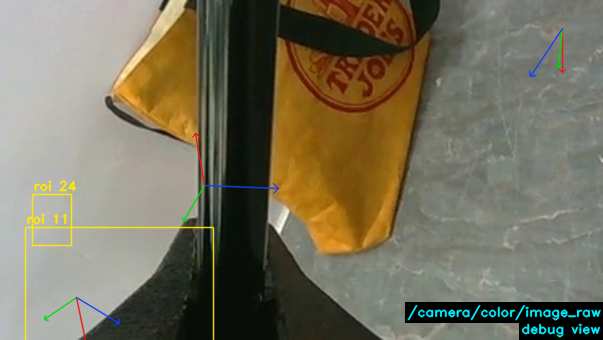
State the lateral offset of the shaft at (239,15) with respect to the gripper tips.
right: 0.2 centimeters
